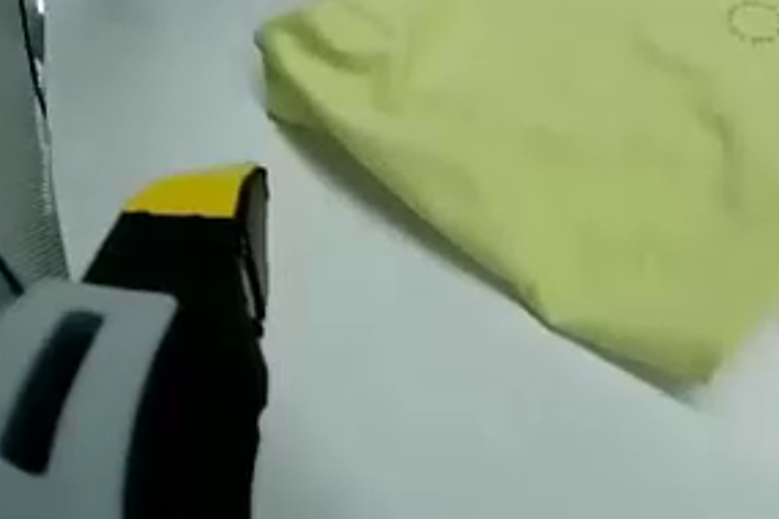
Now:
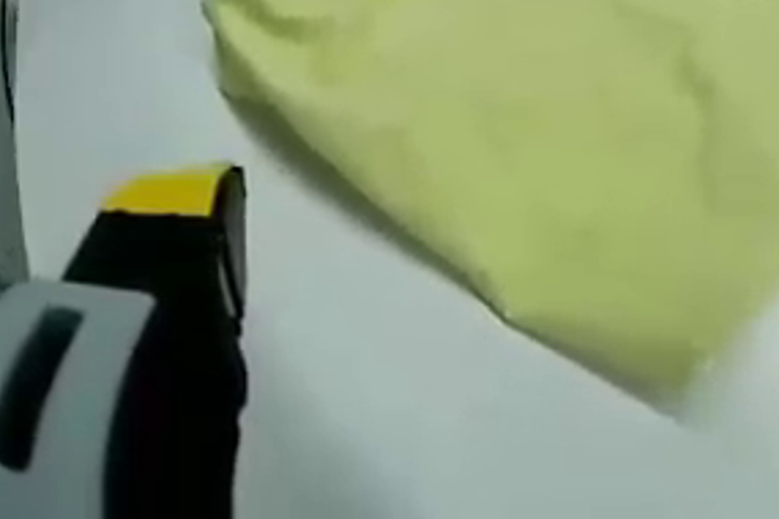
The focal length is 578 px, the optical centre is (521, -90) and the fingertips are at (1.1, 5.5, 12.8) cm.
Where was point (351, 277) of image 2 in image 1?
[402, 287]
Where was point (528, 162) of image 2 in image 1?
[568, 187]
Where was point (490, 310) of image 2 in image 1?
[533, 316]
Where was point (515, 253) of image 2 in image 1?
[555, 267]
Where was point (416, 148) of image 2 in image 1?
[462, 172]
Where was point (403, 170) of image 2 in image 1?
[449, 191]
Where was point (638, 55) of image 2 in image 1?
[662, 95]
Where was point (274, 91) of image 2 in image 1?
[329, 117]
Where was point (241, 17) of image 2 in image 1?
[296, 48]
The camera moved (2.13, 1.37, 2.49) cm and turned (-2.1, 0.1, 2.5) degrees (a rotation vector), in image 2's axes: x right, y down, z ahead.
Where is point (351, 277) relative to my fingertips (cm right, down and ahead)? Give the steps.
Same point in image 1: (402, 287)
Lens distortion: too large to triangulate
Depth ≈ 17.1 cm
Right of the camera ≈ -6.1 cm
Down from the camera ≈ 13.2 cm
From the fingertips = (right, down, depth) − fingertips = (-6.1, 13.2, 17.1) − (1.1, 5.5, 12.8) = (-7.2, 7.7, 4.3) cm
Would the fingertips close on that exact spot? no
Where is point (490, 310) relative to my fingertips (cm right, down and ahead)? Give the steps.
Same point in image 1: (533, 316)
Lens distortion: too large to triangulate
Depth ≈ 15.7 cm
Right of the camera ≈ -1.0 cm
Down from the camera ≈ 13.1 cm
From the fingertips = (right, down, depth) − fingertips = (-1.0, 13.1, 15.7) − (1.1, 5.5, 12.8) = (-2.1, 7.6, 2.9) cm
Would the fingertips close on that exact spot? no
